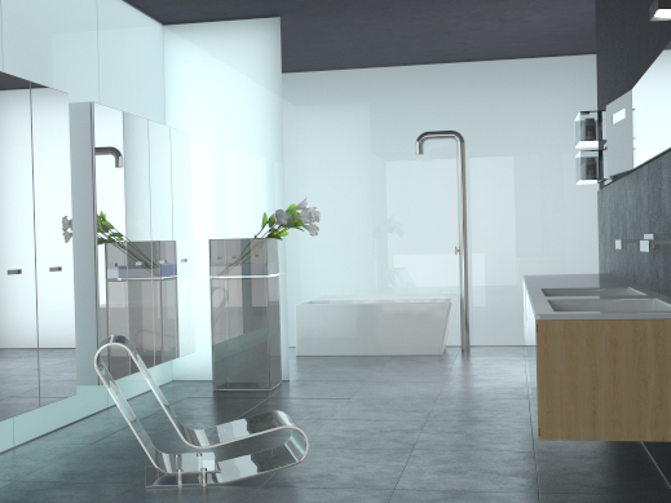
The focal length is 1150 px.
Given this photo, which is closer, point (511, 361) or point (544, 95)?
point (511, 361)

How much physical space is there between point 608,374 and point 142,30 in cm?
751

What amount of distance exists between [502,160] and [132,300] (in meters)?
7.11

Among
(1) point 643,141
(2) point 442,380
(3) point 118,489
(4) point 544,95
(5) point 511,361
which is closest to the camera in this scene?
(3) point 118,489

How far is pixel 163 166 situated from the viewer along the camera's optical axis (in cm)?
1060

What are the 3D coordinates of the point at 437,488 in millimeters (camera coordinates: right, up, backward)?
(582, -1359, -6638)

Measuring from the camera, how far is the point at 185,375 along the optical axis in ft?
39.5

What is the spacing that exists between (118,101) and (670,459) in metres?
6.14

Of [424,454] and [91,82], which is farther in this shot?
[91,82]

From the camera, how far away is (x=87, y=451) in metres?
7.93

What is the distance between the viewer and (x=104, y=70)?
10210 mm

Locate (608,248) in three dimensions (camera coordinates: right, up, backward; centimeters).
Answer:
(237, 2, -1025)

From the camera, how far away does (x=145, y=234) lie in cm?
1001

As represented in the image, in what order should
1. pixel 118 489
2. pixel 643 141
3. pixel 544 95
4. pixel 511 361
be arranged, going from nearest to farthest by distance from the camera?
pixel 118 489 < pixel 643 141 < pixel 511 361 < pixel 544 95

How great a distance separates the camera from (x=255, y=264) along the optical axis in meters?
11.1

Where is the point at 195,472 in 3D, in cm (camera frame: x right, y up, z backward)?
(-83, -131, -674)

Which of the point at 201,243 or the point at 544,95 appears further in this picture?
the point at 544,95

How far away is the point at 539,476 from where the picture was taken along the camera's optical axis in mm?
6937

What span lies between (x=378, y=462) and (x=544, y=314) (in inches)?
103

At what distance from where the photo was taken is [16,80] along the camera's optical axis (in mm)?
7394

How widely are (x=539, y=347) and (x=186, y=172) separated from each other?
6.78 meters

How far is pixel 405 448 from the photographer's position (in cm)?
793

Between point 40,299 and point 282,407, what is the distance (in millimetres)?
2944
